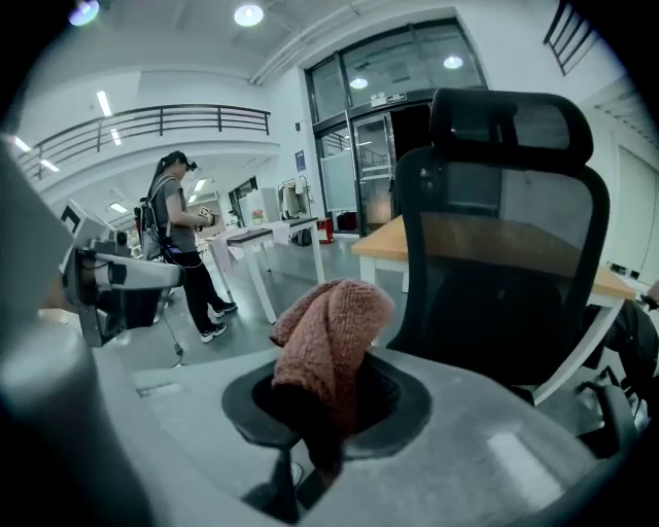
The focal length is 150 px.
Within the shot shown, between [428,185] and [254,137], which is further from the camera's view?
[254,137]

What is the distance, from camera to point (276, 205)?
382.4 centimetres

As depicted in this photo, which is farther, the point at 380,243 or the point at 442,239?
the point at 380,243

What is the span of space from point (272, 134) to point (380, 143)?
272.8 cm

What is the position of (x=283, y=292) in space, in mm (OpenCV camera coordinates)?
(-509, 291, 1667)

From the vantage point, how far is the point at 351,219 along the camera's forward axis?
131.83 inches

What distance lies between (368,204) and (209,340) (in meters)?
3.217

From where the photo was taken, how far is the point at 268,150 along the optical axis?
10.125 ft

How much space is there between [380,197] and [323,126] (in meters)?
1.966

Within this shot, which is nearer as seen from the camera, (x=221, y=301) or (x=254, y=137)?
(x=221, y=301)

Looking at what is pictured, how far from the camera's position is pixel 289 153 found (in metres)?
3.090

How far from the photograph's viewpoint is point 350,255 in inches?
95.26

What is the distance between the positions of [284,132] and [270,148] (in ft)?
1.712

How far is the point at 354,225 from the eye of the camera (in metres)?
3.365

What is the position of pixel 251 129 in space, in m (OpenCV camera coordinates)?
(-1.846, -3.245, 2.749)

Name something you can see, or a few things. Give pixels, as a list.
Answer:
- reddish knitted cloth [332, 336]
- wooden-topped white table [484, 242]

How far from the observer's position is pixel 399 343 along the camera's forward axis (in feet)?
1.186

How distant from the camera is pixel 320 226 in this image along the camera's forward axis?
10.201ft
